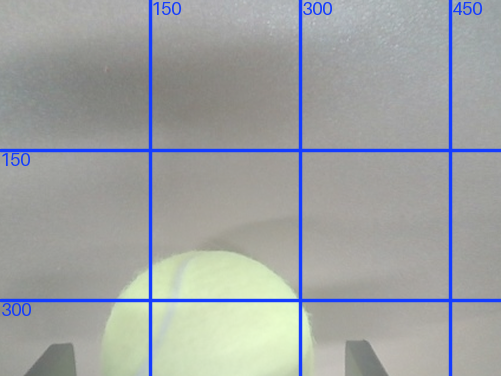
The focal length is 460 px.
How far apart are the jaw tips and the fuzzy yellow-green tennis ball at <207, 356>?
About 42mm.
